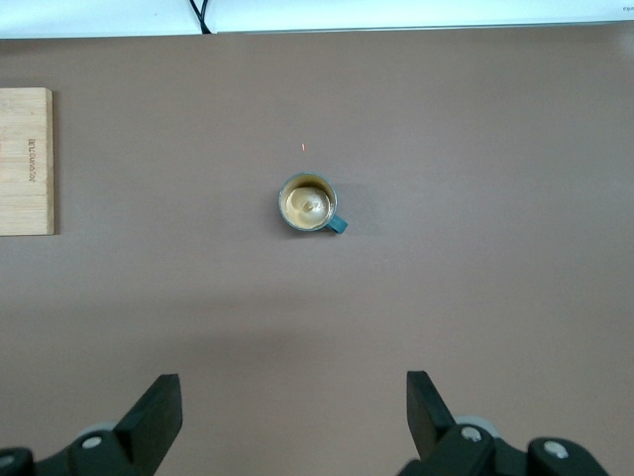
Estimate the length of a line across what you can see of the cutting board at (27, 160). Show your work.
True span ≈ 23.6 cm
Opposite edges: (27, 88), (27, 234)
Span in pixels = 234 - 88 = 146 px
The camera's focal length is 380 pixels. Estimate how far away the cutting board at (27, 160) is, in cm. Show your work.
Depth = focal length * true span / span in pixels = 380 * 23.6 / 146 = 61.4 cm
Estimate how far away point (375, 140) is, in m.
0.64
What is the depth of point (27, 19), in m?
0.63
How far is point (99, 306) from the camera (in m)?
0.63
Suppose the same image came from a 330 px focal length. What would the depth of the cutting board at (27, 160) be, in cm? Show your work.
Depth = focal length * true span / span in pixels = 330 * 23.6 / 146 = 53.3 cm
